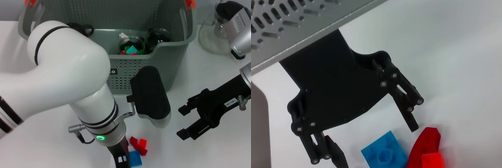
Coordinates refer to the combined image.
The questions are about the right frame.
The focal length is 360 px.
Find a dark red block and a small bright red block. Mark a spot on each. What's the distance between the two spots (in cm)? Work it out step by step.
Dark red block: at (419, 157), depth ≈ 29.1 cm
Small bright red block: at (434, 164), depth ≈ 28.6 cm
Difference across the image ≈ 1.2 cm
Depth difference = 29.1 - 28.6 = 0.5 cm
Straight-line distance = sqrt(difference across the image^2 + depth difference^2) = sqrt(1.2^2 + 0.5^2) = 1.3 cm
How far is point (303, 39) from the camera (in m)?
0.157
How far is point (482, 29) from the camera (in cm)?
34.9
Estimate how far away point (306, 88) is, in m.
0.221
